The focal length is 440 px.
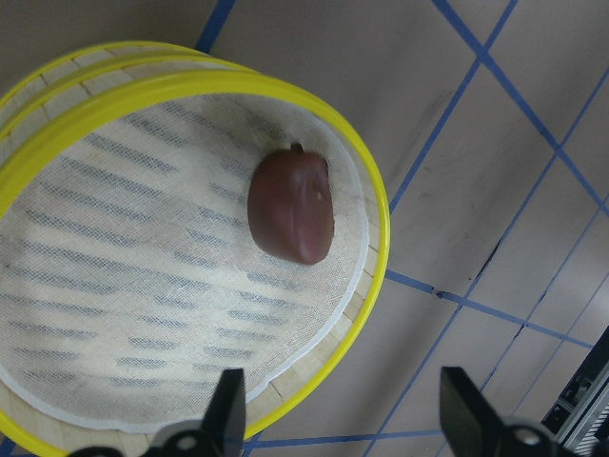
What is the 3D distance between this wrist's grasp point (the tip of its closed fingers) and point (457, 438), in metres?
0.04

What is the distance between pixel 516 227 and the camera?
0.60 meters

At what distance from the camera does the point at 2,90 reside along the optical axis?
0.23 meters

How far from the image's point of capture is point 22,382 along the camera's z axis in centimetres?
21.0

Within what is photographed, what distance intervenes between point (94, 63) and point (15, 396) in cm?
16.1

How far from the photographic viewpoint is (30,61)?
23.4 centimetres

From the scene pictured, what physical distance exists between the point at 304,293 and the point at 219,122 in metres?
0.14

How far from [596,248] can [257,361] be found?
751 mm

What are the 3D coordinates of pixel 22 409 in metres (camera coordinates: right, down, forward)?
(-0.134, 0.085, 0.204)

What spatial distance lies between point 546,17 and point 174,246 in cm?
44.4

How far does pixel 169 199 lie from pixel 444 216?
0.36 metres

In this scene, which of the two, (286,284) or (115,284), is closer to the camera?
(115,284)

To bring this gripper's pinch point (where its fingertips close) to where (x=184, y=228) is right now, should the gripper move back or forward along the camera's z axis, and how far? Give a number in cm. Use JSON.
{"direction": "forward", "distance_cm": 7.2}

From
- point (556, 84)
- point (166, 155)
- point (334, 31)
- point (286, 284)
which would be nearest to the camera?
point (166, 155)

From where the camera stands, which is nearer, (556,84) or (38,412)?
(38,412)

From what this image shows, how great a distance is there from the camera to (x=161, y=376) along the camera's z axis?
26.4cm

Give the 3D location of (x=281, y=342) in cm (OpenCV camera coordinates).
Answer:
(-1.9, 8.0, 30.7)

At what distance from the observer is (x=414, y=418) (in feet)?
2.27

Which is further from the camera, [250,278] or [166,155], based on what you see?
[250,278]

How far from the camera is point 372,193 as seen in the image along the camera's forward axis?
25.4cm

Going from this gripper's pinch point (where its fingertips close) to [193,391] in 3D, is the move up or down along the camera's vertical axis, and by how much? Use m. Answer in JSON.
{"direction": "down", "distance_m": 0.047}

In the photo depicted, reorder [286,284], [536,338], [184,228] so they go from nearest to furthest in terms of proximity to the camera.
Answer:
[184,228]
[286,284]
[536,338]

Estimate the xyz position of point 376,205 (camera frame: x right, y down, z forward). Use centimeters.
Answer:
(4.0, -1.3, 25.8)

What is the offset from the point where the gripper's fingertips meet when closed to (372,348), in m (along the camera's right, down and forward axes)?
(0.066, 0.090, 0.380)

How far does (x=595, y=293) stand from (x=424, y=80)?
0.76 meters

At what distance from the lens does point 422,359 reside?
624mm

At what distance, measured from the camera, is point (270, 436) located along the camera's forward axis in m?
0.51
